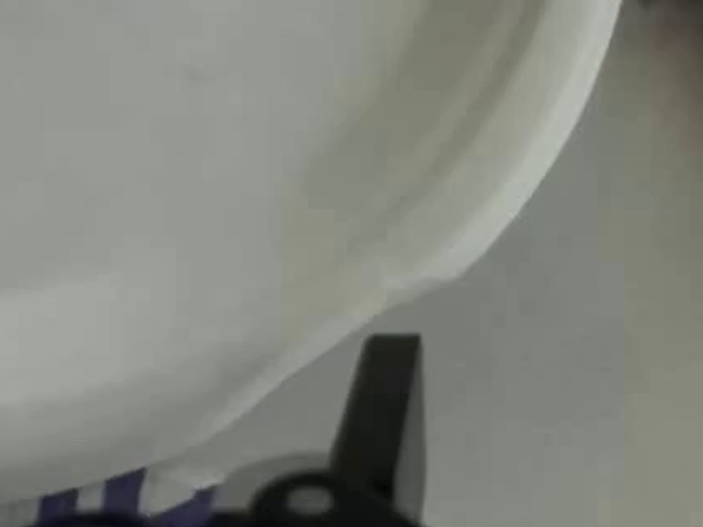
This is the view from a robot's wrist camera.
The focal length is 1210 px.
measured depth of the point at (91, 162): 19.8 cm
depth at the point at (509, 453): 22.3 cm
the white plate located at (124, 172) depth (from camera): 19.8 cm
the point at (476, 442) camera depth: 22.3 cm
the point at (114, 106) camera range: 20.0 cm
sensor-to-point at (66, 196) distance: 19.7 cm
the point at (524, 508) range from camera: 22.3 cm
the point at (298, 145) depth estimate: 19.9 cm
